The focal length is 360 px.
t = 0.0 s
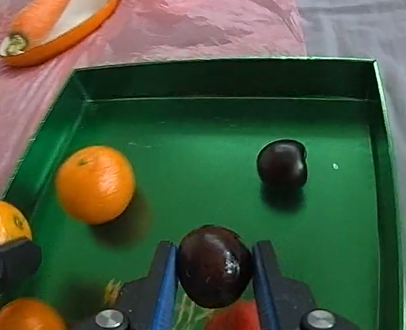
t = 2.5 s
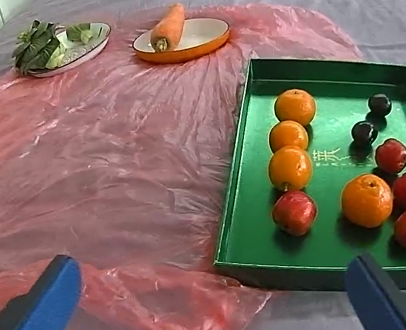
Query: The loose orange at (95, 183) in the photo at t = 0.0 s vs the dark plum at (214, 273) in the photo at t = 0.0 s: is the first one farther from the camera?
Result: yes
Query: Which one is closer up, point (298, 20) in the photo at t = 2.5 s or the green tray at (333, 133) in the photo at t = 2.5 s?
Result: the green tray at (333, 133) in the photo at t = 2.5 s
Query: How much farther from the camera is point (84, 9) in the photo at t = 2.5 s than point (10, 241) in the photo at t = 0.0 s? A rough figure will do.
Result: 72 cm
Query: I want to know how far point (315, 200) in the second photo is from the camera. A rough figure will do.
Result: 31 cm
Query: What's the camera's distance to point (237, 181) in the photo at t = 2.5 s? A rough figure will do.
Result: 33 cm
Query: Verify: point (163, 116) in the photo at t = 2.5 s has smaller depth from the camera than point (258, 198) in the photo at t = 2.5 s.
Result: no
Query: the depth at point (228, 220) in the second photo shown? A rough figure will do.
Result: 28 cm
